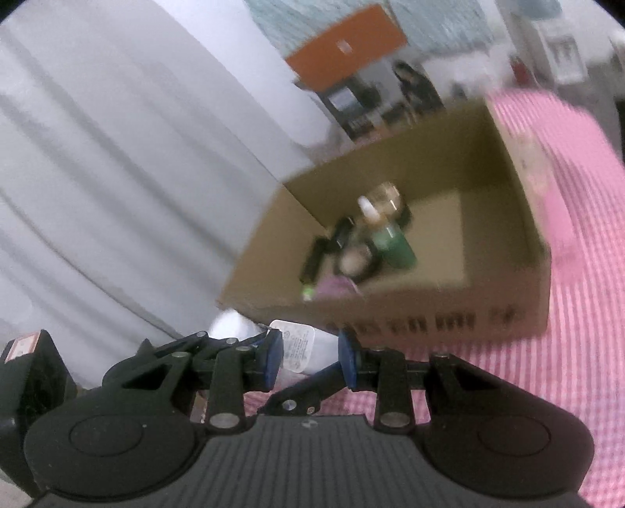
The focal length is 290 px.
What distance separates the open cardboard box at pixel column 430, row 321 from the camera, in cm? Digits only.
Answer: 19.6
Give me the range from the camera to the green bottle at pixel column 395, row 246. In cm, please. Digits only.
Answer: 28.5
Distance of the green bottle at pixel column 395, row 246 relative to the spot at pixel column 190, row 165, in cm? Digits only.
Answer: 123.5
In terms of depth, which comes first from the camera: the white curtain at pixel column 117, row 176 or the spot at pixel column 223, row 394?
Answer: spot at pixel column 223, row 394
